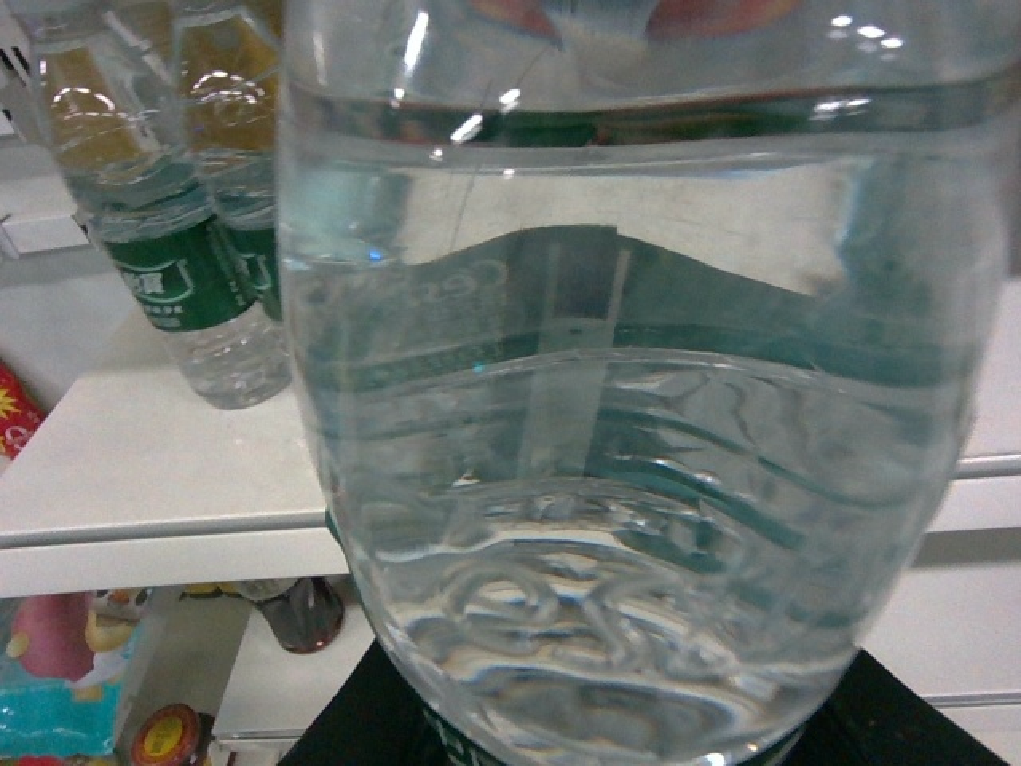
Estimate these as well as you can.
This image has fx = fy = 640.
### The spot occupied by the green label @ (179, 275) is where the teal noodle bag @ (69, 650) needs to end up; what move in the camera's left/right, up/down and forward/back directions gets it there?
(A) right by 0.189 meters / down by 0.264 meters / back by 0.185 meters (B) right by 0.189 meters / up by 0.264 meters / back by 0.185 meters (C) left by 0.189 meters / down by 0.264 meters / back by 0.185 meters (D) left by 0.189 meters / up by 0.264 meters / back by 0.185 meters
(B)

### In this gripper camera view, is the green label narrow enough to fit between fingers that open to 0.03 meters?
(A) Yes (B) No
(B)

